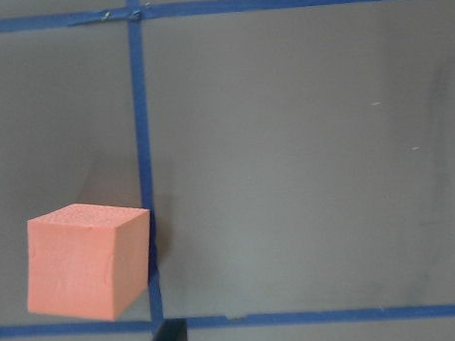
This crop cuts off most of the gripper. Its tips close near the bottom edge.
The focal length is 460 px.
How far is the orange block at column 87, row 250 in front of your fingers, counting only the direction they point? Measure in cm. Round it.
13
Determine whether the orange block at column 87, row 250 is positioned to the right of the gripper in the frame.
Nope.
